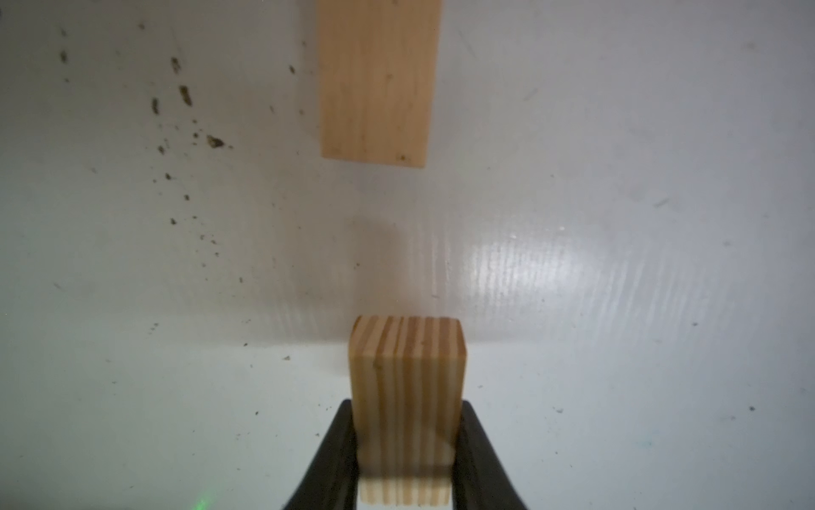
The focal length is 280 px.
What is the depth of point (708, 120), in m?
0.085
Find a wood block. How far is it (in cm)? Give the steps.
Location: (377, 38)
Endpoints: (319, 83), (434, 83)
Size in the image = 434 - 319 = 115 px
True size ≈ 2.9 cm
Distance from the camera = focal length * true size / size in the image = 280 * 2.9 / 115 = 7.1 cm
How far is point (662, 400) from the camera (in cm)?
12.6
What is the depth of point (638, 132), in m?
0.087
